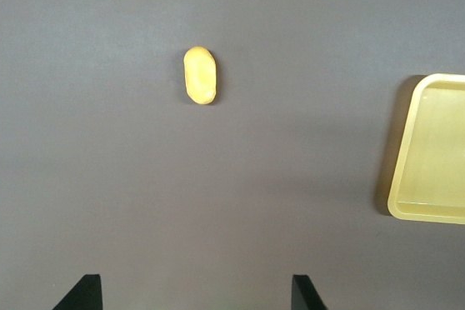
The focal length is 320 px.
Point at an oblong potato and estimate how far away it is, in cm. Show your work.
Pixel: (200, 75)
Opposite edges: (200, 46), (200, 104)
Span in the image = 104 - 46 = 58 px
True span ≈ 9.3 cm
Distance from the camera = focal length · true span / span in the image = 320 · 9.3 / 58 = 51.3 cm
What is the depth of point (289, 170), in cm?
61.2
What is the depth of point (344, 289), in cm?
67.4
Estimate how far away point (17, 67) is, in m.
0.591
